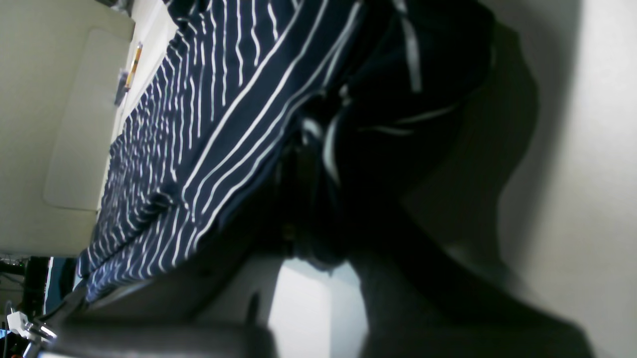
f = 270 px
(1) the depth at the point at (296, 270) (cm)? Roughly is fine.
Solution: about 15 centimetres
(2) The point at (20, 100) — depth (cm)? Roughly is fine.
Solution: about 58 centimetres
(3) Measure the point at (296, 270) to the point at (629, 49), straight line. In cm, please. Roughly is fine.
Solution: about 15 centimetres
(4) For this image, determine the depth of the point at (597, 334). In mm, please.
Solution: about 70 millimetres
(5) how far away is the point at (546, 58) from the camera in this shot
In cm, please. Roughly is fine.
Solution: about 9 centimetres
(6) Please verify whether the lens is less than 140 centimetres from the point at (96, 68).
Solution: yes
